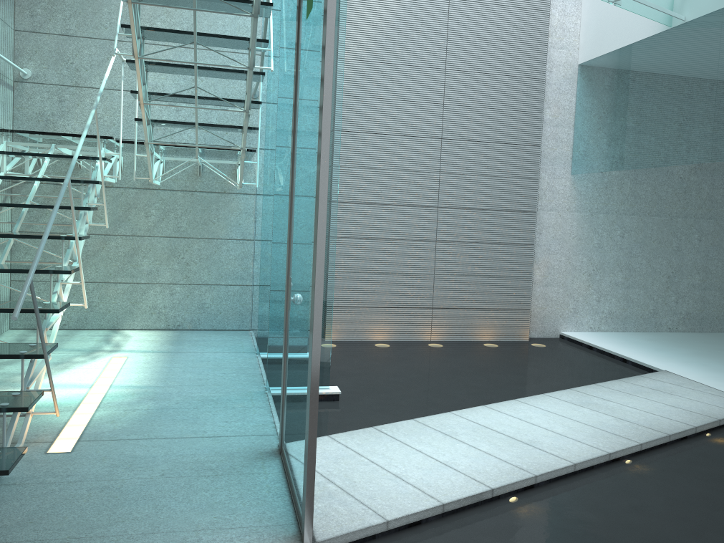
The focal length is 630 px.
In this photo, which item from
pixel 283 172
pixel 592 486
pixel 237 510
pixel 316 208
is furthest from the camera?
pixel 283 172

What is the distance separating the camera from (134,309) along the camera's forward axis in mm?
5450

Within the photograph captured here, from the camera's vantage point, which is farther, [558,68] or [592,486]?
[558,68]

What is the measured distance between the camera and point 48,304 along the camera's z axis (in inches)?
122

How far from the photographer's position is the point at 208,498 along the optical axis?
2.41 m

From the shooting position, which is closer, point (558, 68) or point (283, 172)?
point (283, 172)

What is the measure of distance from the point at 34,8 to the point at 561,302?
212 inches

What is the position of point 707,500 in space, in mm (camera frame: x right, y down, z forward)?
(1482, 979, 2754)

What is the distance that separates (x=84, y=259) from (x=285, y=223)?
9.80ft

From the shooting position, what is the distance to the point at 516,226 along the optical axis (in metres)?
5.98

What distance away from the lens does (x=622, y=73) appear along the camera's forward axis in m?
5.47

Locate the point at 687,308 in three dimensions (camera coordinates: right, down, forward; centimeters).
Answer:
(343, 39, 670)

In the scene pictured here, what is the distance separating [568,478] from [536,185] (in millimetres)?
3596

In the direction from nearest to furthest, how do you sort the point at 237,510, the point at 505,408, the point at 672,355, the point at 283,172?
the point at 237,510, the point at 283,172, the point at 505,408, the point at 672,355

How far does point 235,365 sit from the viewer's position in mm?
4427

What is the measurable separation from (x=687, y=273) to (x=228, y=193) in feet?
15.7

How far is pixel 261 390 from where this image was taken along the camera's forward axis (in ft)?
12.7

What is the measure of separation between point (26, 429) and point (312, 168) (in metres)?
1.80

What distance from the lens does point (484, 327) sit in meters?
6.01

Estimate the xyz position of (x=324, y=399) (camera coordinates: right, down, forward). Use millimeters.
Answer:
(-231, 777, 3895)

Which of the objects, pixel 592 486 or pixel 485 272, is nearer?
pixel 592 486

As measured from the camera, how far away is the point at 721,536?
2442mm

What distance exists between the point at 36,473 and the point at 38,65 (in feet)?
12.4
